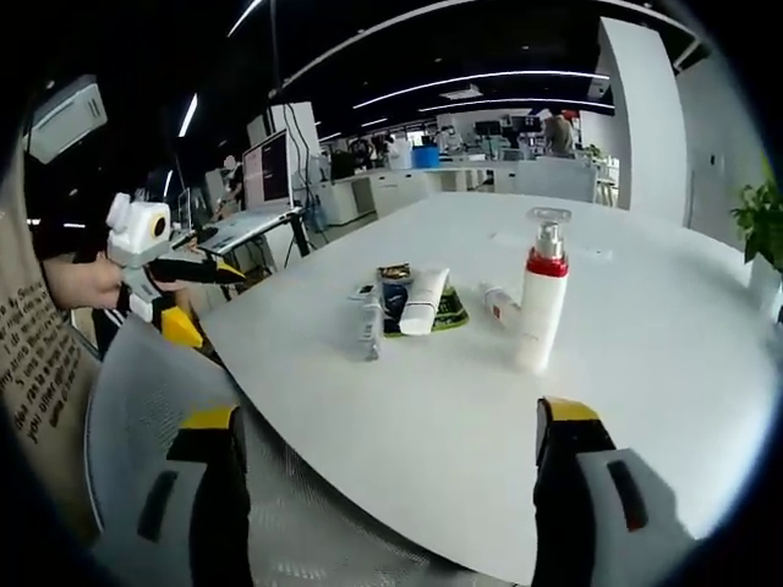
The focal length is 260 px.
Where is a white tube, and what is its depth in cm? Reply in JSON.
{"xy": [420, 312], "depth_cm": 32.0}
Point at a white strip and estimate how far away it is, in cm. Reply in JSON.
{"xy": [509, 100], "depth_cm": 391.6}
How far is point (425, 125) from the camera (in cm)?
488.6
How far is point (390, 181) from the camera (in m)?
2.864
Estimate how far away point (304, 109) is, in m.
3.780
